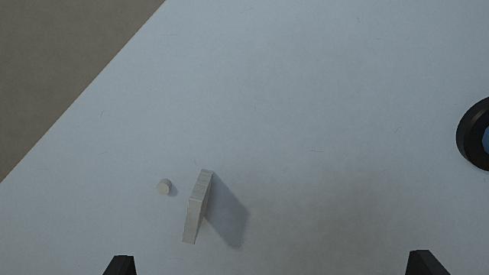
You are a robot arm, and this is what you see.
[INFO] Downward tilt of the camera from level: 70°
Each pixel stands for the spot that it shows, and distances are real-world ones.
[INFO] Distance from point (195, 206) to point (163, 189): 3.4 inches
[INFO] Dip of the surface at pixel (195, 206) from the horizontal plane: 0°
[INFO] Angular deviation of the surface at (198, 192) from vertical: 0°
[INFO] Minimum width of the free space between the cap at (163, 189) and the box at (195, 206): 1.4 inches
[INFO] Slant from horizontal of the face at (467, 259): 0°
